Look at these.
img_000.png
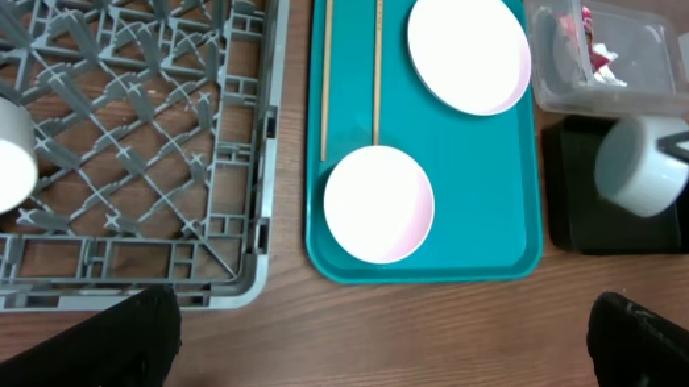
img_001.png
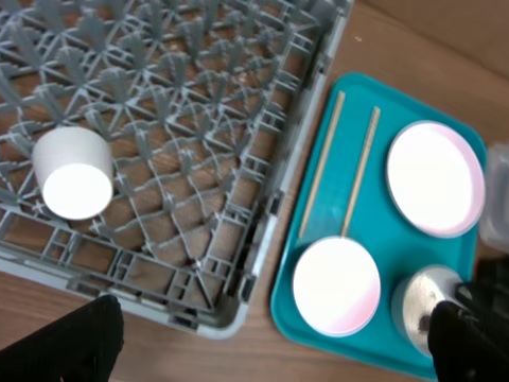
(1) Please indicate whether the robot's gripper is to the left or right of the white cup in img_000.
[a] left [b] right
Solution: a
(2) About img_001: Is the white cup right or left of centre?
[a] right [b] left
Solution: b
